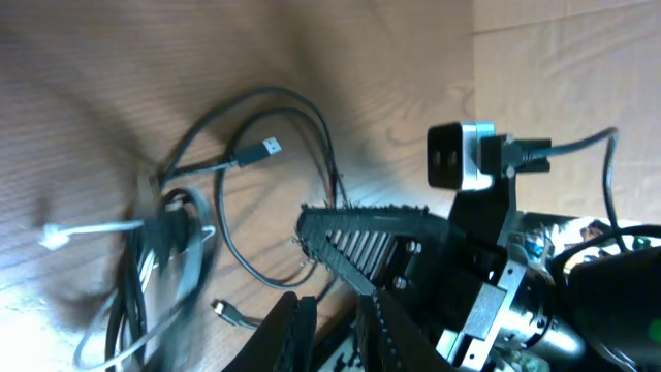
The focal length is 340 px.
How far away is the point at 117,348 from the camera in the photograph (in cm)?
22.2

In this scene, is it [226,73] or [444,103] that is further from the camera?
[444,103]

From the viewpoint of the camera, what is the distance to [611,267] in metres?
0.17

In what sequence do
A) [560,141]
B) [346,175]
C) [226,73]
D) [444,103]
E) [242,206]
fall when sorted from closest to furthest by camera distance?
[226,73]
[242,206]
[346,175]
[444,103]
[560,141]

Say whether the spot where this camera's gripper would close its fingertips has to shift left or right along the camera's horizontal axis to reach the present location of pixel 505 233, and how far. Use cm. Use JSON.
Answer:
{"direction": "right", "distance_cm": 9.1}

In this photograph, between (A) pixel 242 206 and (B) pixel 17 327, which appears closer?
(B) pixel 17 327

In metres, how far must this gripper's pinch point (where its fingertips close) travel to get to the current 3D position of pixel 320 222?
0.08

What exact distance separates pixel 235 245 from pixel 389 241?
16.2cm

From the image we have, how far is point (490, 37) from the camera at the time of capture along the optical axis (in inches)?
27.65

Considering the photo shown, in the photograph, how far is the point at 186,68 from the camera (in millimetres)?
244

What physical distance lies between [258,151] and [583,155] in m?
0.70

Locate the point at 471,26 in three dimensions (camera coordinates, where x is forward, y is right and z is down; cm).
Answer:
(71.2, 29.5, -34.3)

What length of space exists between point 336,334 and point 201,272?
0.21 meters

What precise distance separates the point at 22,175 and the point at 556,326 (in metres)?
0.31

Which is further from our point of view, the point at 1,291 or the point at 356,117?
the point at 356,117

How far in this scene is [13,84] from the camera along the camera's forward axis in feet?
0.57

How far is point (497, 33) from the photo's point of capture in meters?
0.69

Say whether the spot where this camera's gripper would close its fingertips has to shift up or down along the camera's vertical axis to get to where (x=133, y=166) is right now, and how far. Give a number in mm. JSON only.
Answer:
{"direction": "up", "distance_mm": 47}

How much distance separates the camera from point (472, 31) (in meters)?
0.72

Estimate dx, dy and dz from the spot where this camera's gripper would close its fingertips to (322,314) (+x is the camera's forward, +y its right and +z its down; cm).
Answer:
(30.0, -1.2, 11.7)

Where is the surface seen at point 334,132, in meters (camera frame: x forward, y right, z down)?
(0.383, 0.001, -0.062)

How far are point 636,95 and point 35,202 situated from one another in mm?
841

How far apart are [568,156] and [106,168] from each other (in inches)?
31.67

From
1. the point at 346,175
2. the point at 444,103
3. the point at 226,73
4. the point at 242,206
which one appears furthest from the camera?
the point at 444,103

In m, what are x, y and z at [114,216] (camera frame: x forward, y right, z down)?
(0.215, -0.142, 0.019)

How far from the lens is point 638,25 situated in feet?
1.85

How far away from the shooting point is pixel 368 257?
0.582 feet
